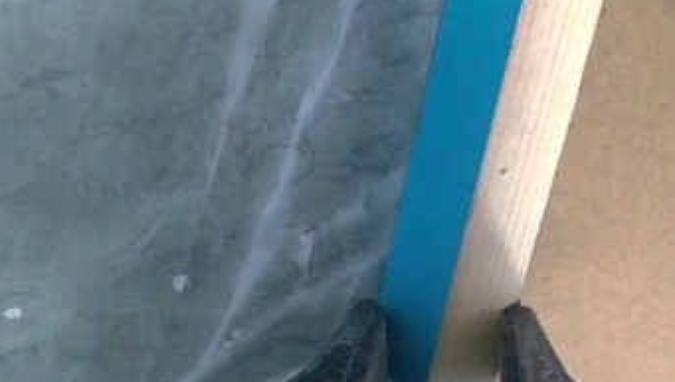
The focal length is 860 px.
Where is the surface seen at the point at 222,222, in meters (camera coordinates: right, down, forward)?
(-0.017, 0.005, 0.135)

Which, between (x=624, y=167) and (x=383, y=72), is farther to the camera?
(x=624, y=167)

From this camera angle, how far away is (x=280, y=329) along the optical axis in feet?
0.48

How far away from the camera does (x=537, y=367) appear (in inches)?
4.20

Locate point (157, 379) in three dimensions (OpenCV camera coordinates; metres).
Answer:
(-0.028, 0.030, 0.142)

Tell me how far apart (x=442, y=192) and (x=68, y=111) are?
0.06m

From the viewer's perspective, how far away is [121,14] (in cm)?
11.8

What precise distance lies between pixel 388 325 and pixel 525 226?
0.096 ft

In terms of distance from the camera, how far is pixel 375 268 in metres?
0.15

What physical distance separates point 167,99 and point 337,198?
1.26 inches

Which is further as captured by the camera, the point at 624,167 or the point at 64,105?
the point at 624,167

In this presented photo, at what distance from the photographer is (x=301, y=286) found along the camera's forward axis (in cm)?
14.5

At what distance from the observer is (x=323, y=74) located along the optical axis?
0.13 meters

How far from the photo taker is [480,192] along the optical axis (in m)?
0.13

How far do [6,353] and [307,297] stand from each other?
4.5cm

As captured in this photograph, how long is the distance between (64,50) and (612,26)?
0.09 m

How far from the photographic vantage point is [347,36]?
0.13 metres

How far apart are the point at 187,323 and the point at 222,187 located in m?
0.02

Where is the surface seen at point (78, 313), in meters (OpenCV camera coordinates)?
(-0.037, 0.018, 0.132)

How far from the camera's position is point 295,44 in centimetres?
12.8
